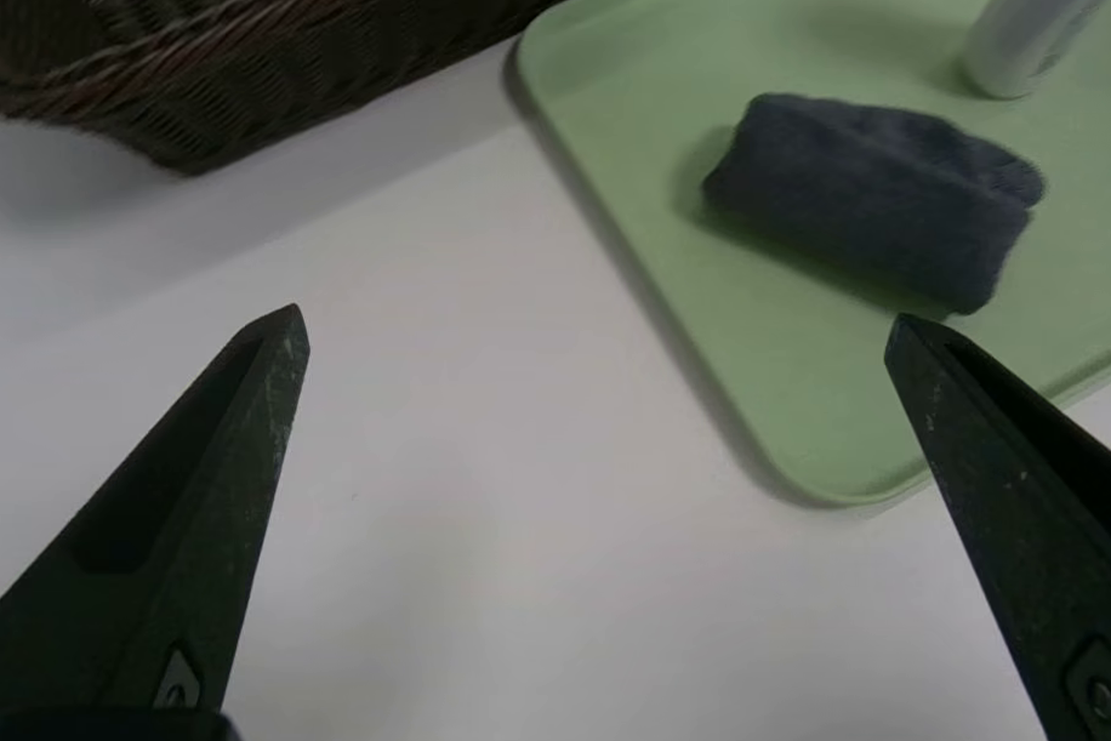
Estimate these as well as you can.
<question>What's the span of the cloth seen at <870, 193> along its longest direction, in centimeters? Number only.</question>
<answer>11.0</answer>
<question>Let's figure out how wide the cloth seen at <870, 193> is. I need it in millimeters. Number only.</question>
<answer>65</answer>
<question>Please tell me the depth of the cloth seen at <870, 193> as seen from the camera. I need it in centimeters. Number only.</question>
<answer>29.0</answer>
